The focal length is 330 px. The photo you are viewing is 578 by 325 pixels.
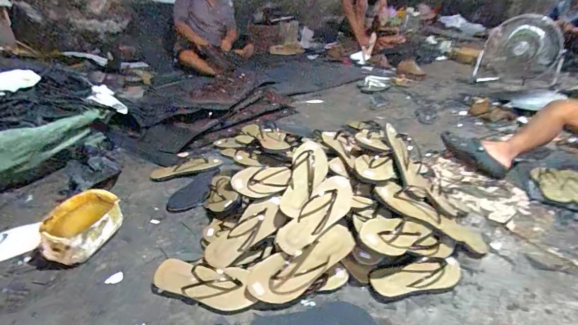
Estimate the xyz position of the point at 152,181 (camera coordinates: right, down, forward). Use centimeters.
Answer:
(-46.8, 6.4, 114.4)

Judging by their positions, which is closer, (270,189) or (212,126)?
(270,189)

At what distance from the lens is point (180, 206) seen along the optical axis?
1.04 m

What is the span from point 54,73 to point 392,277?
1334 millimetres

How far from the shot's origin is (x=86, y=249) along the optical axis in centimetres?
79.8

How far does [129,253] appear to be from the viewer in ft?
2.79

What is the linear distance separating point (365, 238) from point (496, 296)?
1.040 feet

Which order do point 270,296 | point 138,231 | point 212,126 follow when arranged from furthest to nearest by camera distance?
1. point 212,126
2. point 138,231
3. point 270,296

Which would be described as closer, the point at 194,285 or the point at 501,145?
the point at 194,285

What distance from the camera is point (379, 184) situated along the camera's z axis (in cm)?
83.2

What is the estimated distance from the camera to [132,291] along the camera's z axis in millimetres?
734

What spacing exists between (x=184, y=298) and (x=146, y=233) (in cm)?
28.9

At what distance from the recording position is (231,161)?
4.137ft

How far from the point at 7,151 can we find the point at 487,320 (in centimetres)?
135.7

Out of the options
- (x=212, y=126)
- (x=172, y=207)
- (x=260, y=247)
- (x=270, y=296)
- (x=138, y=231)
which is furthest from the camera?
(x=212, y=126)

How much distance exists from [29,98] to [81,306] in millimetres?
796

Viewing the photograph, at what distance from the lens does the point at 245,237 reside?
0.80 m

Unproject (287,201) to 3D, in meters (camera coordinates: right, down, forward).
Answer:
(-0.003, 0.097, 0.822)

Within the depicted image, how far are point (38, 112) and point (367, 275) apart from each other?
3.677 ft

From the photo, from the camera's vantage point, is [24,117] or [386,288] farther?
[24,117]

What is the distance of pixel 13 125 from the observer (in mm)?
1022

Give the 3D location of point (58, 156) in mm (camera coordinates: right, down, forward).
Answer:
(-749, -20, 1085)

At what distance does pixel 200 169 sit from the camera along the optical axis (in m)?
1.21
